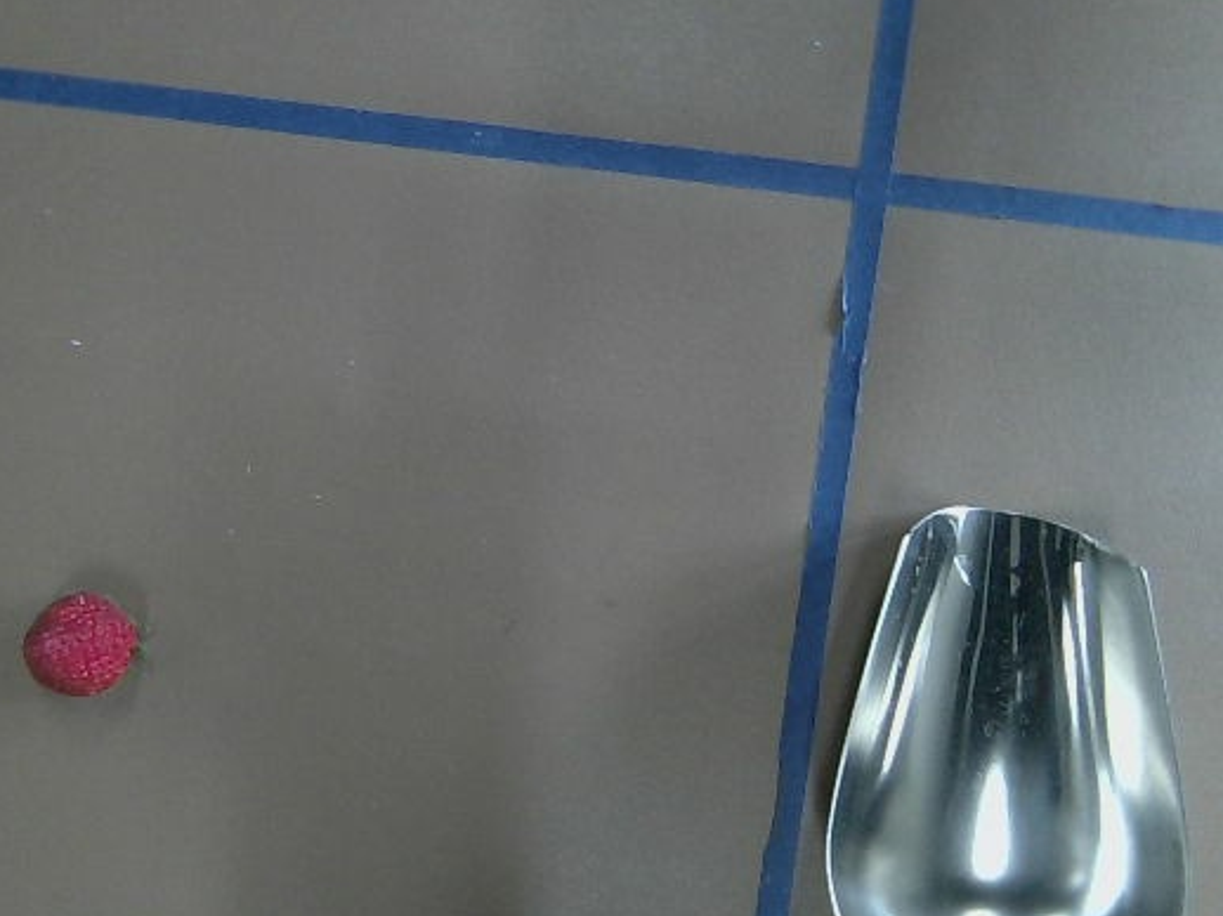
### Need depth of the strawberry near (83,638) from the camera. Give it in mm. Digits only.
321

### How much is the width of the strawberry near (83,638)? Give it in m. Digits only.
0.029

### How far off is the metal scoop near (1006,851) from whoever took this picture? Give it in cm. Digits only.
31.0

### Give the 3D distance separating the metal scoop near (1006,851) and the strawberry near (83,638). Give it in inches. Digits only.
10.8

